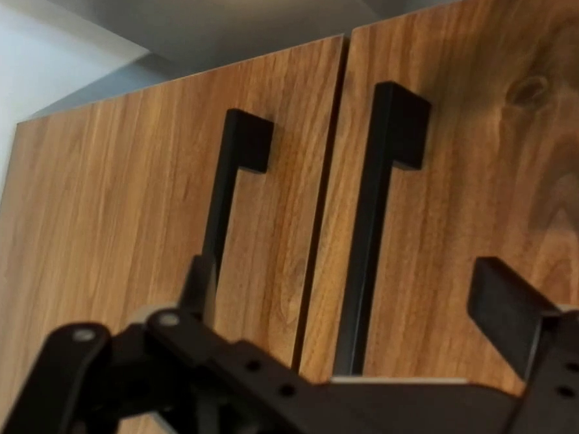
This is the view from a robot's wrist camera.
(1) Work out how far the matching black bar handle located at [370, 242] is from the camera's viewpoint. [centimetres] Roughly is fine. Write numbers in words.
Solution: twenty-one centimetres
